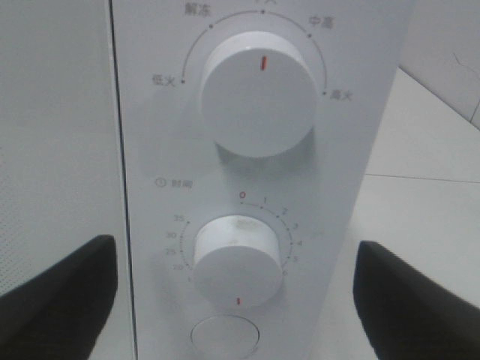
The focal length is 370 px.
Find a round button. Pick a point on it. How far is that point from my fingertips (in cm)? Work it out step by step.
Where the fingertips would meet: pixel (256, 293), depth ≈ 11.6 cm
Round button: pixel (226, 338), depth ≈ 19.2 cm
Forward = object depth - fingertip depth = 19.2 - 11.6 = 7.6 cm
Right of the fingertips ≈ -1.2 cm
Down from the fingertips ≈ 4.8 cm
Straight-line distance = √(forward² + right² + down²) = √(7.6² + (-1.2)² + 4.8²) = 9.1 cm
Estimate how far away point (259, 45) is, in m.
0.11
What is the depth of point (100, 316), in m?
0.09
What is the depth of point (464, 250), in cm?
32.8
